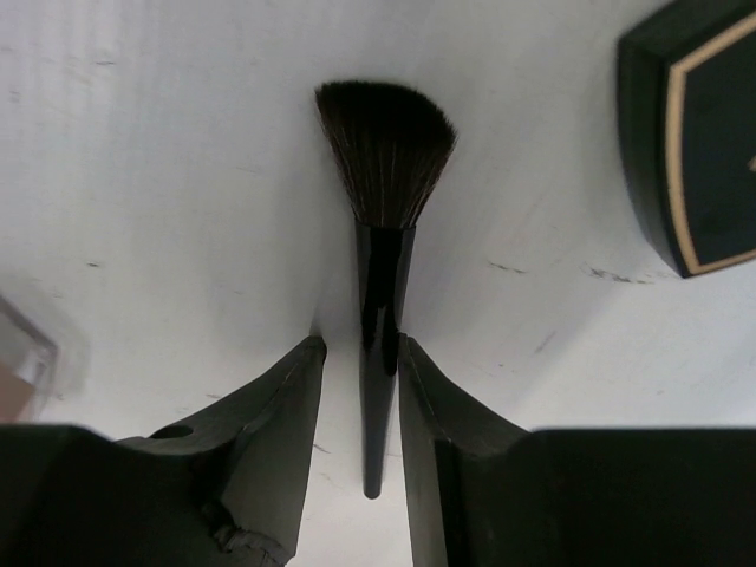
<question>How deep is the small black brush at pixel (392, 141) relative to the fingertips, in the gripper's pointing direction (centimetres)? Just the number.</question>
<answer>0.9</answer>
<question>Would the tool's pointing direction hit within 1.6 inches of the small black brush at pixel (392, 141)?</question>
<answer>Nope</answer>
